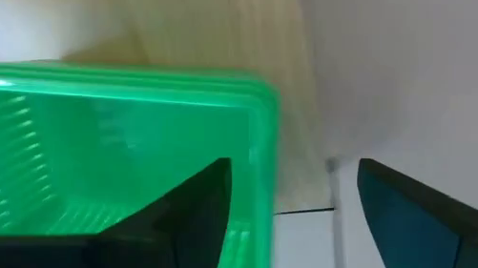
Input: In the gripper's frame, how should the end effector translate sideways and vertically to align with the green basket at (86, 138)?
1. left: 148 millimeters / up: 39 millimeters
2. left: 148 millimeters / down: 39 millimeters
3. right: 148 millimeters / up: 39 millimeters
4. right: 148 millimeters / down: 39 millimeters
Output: 2. left: 148 millimeters / down: 39 millimeters
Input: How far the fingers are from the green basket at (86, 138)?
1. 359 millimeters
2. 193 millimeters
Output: 2. 193 millimeters
